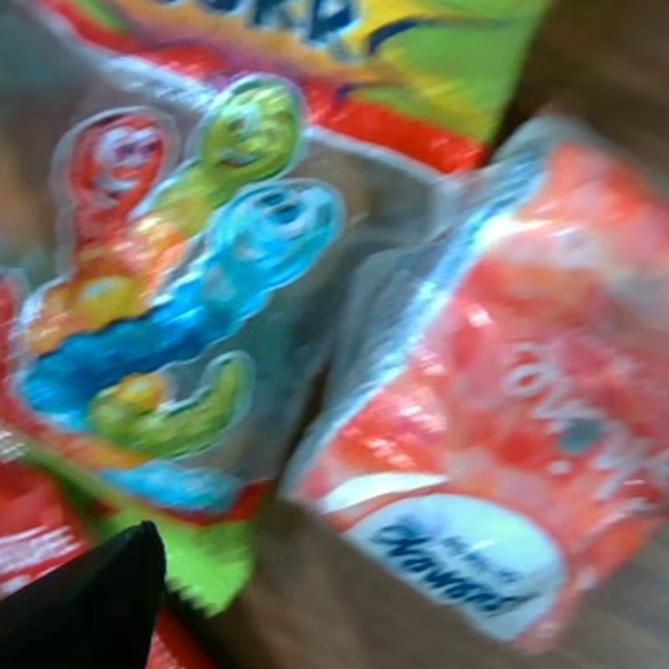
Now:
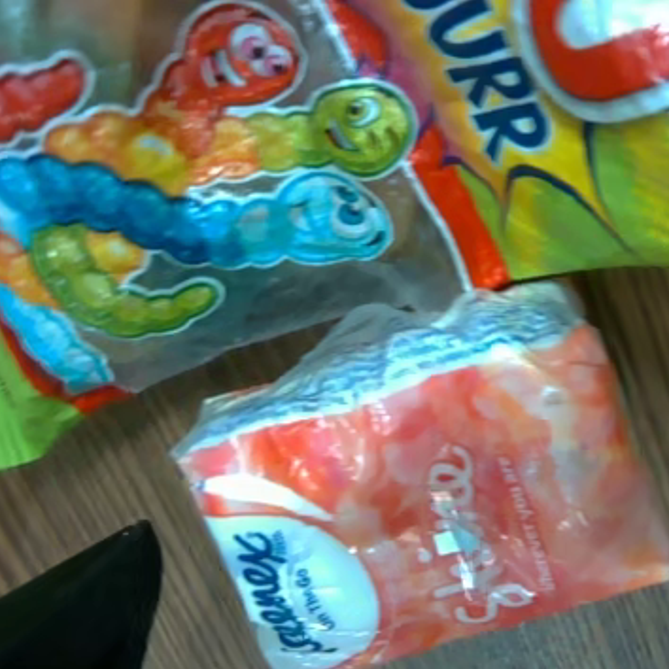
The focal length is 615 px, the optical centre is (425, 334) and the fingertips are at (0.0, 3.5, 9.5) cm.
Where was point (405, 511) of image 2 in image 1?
[508, 435]
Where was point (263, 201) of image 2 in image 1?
[211, 261]
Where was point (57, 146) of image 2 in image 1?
[40, 344]
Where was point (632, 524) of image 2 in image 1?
out of view
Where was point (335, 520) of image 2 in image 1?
[448, 478]
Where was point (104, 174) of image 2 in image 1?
[82, 339]
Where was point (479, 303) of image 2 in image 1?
[473, 190]
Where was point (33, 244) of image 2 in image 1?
[93, 426]
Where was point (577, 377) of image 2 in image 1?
[583, 202]
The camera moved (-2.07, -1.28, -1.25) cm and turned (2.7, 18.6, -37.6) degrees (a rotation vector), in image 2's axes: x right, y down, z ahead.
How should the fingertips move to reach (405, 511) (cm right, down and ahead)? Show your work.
Match in image 1: (508, 435)
Lens distortion: small
Without the rotation = (508, 435) rotated by (-2.7, -18.6, 37.6) degrees = (228, 432)
Parallax in x = 228 − 405 = -177 px
Pixels from centre = 228 − 425 = -197 px
Depth = (focal length × move right − pixels from centre × move ahead) / parallax = (615 × (-2.07) − (-197) × (-1.25)) / (-177) = (-1273.05 − 246.25) / (-177) = -1519.3 / (-177) = 8.6 cm
Right of the camera = (x − centre x) × depth / focal length = (405 − 425) × 8.6 / 615 = -0.3 cm
Down from the camera = (y − centre y) × depth / focal length = (511 − 334) × 8.6 / 615 = 2.5 cm
From the fingertips = (right, down, depth) − fingertips = (-0.3, 2.5, 8.6) − (0.0, 3.5, 9.5) = (-0.3, -1.0, -0.9) cm
Between the fingers? maybe
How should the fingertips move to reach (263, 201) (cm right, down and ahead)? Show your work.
Match in image 1: (211, 261)
Lens distortion: small
Without the rotation = (211, 261) rotated by (-2.7, -18.6, 37.6) degrees = (71, 76)
Parallax in x = 71 − 263 = -192 px
Pixels from centre = 71 − 425 = -354 px
Depth = (focal length × move right − pixels from centre × move ahead) / parallax = (615 × (-2.07) − (-354) × (-1.25)) / (-192) = (-1273.05 − 442.5) / (-192) = -1715.55 / (-192) = 8.9 cm
Right of the camera = (x − centre x) × depth / focal length = (263 − 425) × 8.9 / 615 = -2.3 cm
Down from the camera = (y − centre y) × depth / focal length = (201 − 334) × 8.9 / 615 = -1.9 cm
From the fingertips = (right, down, depth) − fingertips = (-2.3, -1.9, 8.9) − (0.0, 3.5, 9.5) = (-2.3, -5.4, -0.6) cm
Between the fingers? no
